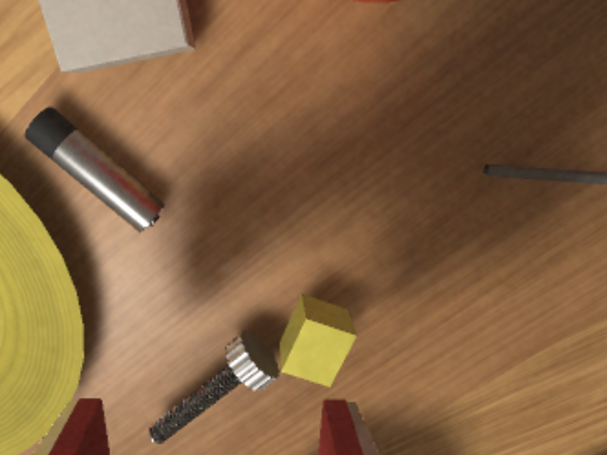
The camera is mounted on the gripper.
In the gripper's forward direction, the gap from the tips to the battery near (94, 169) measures 4.4 centimetres.
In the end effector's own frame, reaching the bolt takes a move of 1.0 centimetres right, 0.1 centimetres up and 3.4 centimetres forward.
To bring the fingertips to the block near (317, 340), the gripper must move 3.7 centimetres right, 1.2 centimetres up and 3.4 centimetres forward.
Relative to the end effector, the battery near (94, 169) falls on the left.
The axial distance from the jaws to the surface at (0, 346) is 5.7 centimetres.
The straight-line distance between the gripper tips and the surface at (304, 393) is 7.4 centimetres.
